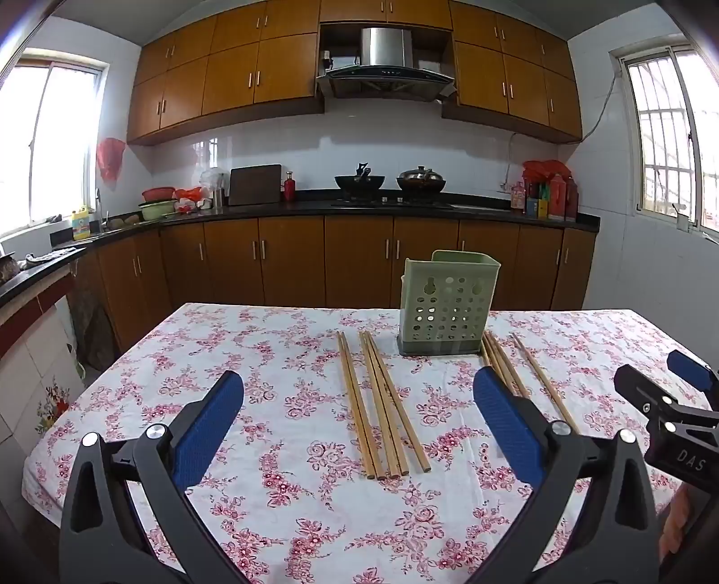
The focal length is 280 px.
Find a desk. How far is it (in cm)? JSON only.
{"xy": [279, 449], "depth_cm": 22.7}
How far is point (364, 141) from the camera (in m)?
1.796
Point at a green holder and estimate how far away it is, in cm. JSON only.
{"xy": [445, 306], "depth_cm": 36.3}
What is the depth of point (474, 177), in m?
1.861
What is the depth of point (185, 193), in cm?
178.4
